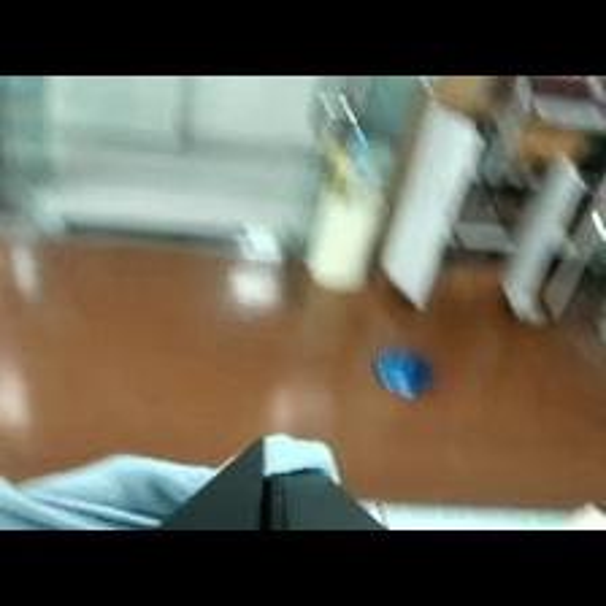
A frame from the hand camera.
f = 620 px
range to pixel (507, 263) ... 150.5 cm
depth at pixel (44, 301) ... 110.8 cm
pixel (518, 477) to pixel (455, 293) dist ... 53.1 cm
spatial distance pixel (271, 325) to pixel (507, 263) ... 69.7 cm
